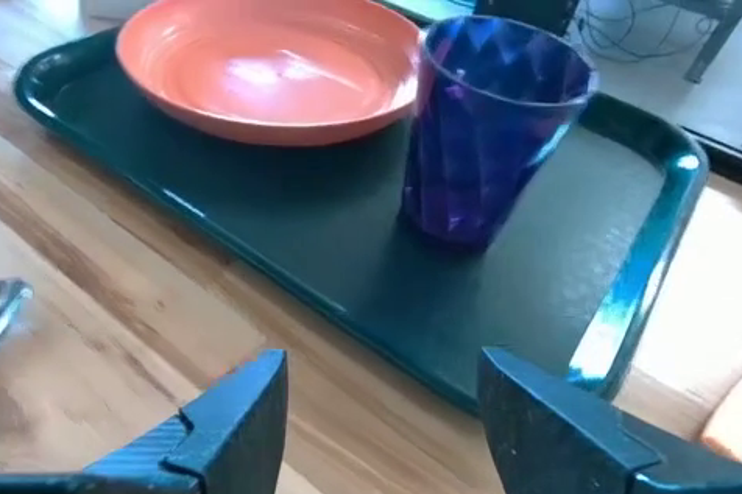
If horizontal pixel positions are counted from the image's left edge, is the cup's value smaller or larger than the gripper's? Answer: larger
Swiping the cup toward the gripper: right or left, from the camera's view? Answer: left
